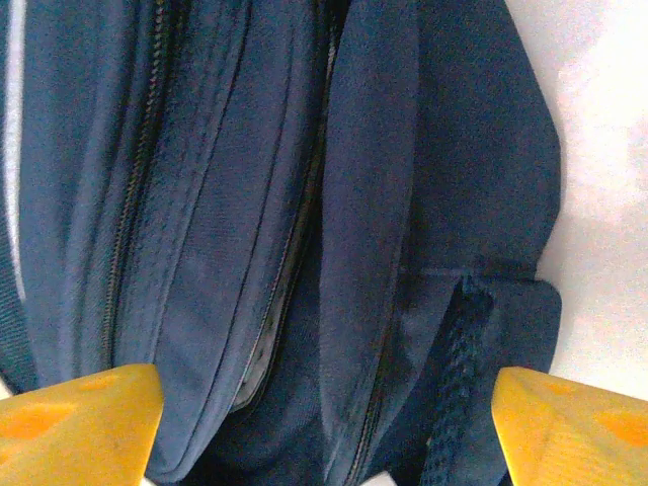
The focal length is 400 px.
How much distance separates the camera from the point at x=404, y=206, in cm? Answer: 10.3 cm
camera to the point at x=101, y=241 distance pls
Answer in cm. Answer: 12.2 cm
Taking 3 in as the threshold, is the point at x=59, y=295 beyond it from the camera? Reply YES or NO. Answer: YES
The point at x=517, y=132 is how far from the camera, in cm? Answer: 11.5 cm
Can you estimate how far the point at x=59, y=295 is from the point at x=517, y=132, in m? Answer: 0.155 m
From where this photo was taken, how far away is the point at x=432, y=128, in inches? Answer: 4.6 in
